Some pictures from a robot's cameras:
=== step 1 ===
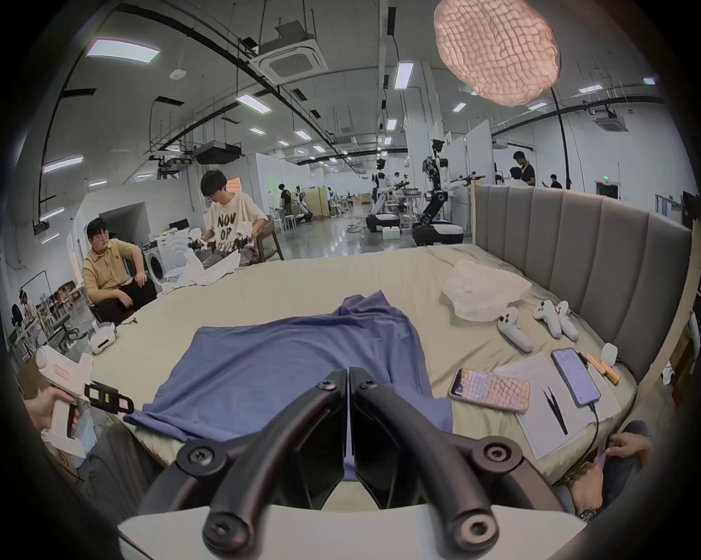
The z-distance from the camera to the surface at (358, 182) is 6.98 m.
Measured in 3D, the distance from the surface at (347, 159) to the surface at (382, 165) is 3.68 m.
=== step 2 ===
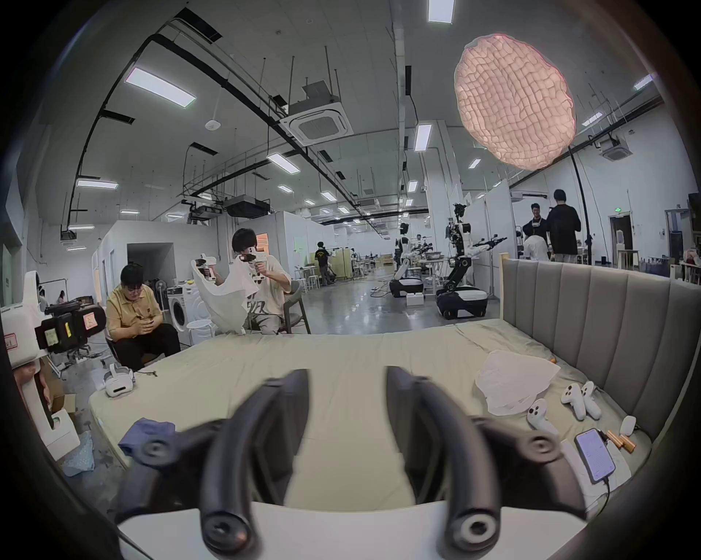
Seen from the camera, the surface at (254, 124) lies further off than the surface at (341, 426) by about 3.85 m.
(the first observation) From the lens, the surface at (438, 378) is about 0.35 m away.
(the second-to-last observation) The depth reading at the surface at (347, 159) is 6.77 m.
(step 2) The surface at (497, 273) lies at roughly 2.88 m from the camera.
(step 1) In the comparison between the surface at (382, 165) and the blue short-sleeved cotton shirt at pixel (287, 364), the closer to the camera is the blue short-sleeved cotton shirt at pixel (287, 364).
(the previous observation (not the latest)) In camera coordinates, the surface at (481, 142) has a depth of 2.04 m.
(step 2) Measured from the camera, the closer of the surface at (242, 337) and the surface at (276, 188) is the surface at (242, 337).
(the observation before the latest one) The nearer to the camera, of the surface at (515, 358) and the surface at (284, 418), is the surface at (284, 418).
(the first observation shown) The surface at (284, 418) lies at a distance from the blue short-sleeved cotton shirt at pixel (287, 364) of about 0.42 m.
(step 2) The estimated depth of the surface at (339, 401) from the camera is 0.59 m.
